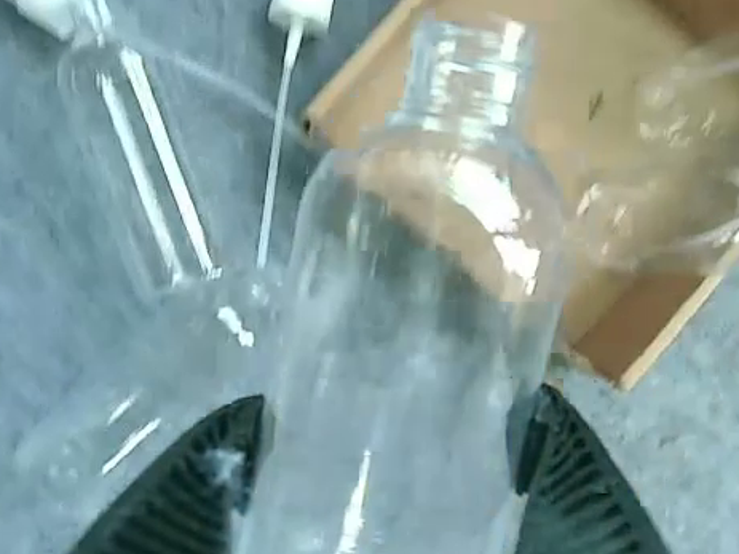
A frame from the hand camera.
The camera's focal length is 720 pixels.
[request] Guess how far pixel (447, 331) is from the lens. Report lengths in cm. Round it.
[reply] ~13 cm
[request] In terms of depth, which comes first from the camera: the uncapped bottle at (417, 261) or the box at (592, 23)?
[reply] The uncapped bottle
[request] Give the depth of pixel (422, 331) relative to the camera. Report lengths in cm. Round it.
[reply] ~13 cm
[request] Camera distance of pixel (644, 401)? Report lengths in cm. Round it.
[reply] ~30 cm
[request] How far is pixel (653, 407) from where the picture was taken? Report lengths in cm. Round it.
[reply] ~30 cm
[request] how far is it the box at (592, 23) to the uncapped bottle at (417, 261)
Report lengths in cm. Round it.
[reply] ~22 cm
